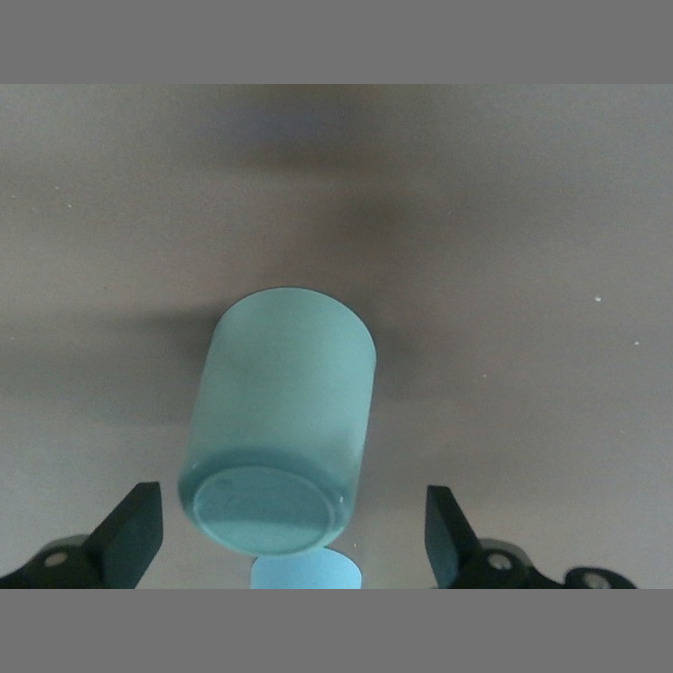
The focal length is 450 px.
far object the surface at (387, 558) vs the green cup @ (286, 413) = the surface at (387, 558)
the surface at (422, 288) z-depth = 19 cm
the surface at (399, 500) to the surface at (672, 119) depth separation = 11 cm
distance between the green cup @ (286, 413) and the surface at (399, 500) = 15 cm
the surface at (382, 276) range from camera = 18 cm
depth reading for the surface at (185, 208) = 17 cm
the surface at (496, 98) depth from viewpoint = 15 cm
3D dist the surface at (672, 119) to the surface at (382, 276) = 11 cm
